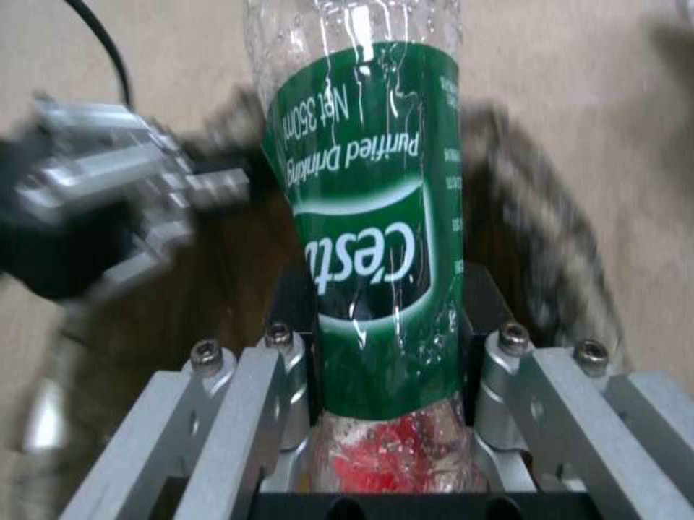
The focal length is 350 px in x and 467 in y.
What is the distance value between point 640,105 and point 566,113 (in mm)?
117

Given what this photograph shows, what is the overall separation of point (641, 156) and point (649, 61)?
0.586ft

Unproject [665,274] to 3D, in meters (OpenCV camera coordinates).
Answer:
(0.453, 0.011, 0.496)

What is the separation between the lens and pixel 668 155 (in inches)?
22.12

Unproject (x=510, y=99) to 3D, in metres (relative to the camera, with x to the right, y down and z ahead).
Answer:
(0.314, -0.237, 0.671)

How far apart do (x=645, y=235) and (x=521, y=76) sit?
1.029 feet

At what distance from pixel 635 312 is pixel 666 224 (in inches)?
5.00

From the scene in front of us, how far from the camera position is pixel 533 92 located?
666 mm

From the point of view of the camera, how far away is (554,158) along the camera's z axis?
602mm

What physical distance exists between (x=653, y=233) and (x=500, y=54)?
0.380 meters

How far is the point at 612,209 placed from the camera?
547 mm

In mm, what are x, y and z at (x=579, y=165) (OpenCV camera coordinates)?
(392, -125, 588)

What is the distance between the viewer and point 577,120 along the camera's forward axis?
62.2cm

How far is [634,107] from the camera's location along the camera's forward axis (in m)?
0.608

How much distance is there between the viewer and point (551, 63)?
685mm

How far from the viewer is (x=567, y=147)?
0.605m

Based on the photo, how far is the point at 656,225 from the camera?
0.523 metres

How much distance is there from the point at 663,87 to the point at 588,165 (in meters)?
0.187
